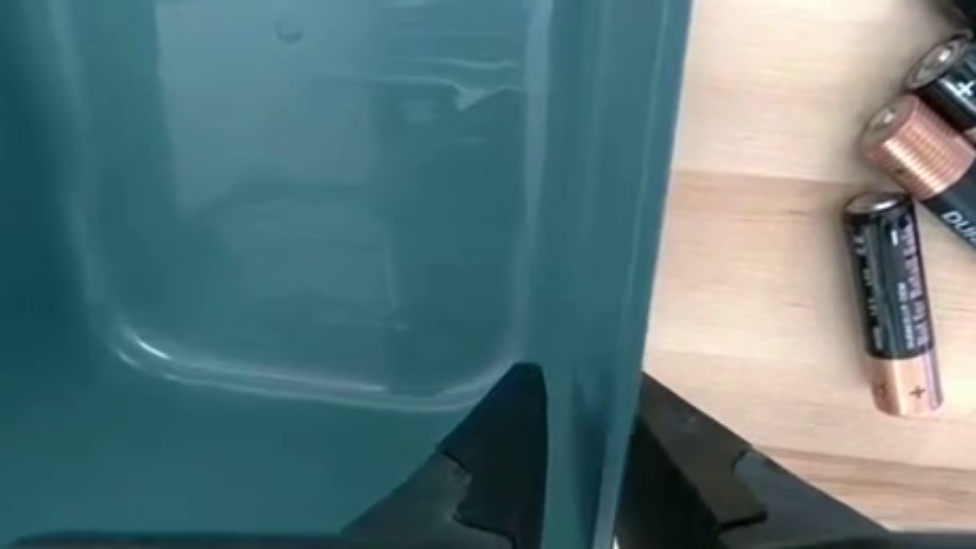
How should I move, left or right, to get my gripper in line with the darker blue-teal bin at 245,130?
left

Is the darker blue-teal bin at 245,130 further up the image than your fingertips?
yes

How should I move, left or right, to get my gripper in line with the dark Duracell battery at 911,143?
right

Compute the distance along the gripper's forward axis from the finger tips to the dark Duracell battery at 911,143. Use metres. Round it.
0.04

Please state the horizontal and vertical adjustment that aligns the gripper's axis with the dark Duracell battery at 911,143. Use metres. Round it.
0.07 to the right, then 0.03 up

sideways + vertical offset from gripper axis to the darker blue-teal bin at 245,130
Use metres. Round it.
0.07 to the left, then 0.03 up

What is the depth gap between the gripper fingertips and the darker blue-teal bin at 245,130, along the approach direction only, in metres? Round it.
0.06

